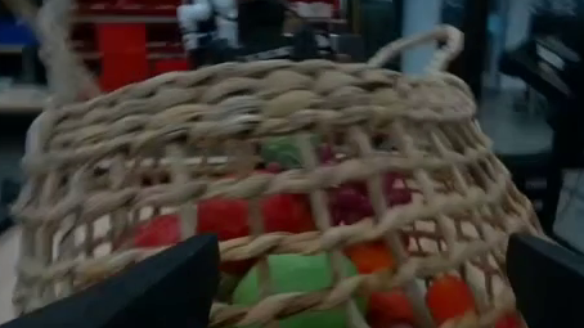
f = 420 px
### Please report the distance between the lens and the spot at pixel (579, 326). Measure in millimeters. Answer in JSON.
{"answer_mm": 75}

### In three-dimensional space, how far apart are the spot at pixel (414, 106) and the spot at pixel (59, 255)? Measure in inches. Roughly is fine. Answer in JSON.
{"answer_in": 6}

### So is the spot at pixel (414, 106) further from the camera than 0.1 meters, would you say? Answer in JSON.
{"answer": true}

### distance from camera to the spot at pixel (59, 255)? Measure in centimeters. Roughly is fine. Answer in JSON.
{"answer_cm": 17}

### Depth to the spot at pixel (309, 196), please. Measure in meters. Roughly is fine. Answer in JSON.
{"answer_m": 0.15}

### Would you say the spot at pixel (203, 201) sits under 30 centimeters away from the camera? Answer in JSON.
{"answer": true}

